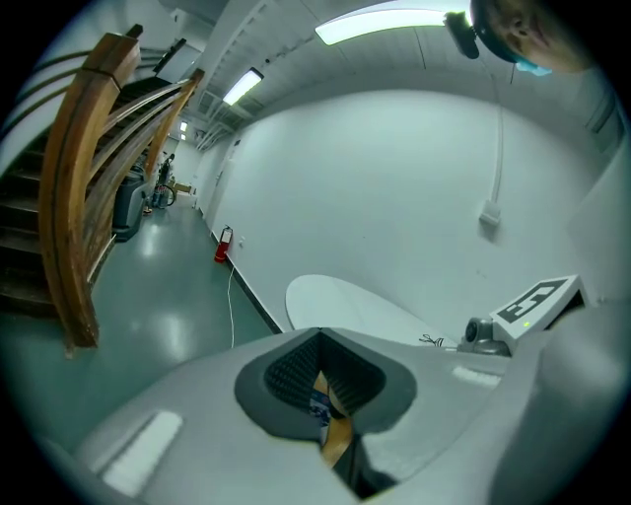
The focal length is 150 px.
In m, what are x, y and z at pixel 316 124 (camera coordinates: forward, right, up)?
(1.081, -0.002, 1.165)

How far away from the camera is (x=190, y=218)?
247.7 centimetres

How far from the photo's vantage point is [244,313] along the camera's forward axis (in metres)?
1.13

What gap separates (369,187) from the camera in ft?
2.53

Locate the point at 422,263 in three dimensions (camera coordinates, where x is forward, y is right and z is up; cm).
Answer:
(59.2, 47.7, -4.1)

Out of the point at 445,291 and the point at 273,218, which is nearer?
the point at 445,291

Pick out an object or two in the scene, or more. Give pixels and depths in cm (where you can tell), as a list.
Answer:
- wooden staircase rail (79, 196)
- black eyelash curler (432, 339): 38.8 cm

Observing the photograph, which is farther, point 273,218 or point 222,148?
point 222,148

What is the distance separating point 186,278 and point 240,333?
78.1 centimetres

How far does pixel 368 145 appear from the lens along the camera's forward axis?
79.0cm

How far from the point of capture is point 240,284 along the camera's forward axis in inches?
56.63

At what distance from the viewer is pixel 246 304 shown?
124.6cm

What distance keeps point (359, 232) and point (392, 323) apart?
49.9cm

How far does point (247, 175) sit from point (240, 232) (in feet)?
2.55

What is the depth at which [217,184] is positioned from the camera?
8.107 feet

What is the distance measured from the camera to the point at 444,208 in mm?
546

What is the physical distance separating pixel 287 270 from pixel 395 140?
1.11 meters

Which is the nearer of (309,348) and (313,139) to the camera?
(309,348)
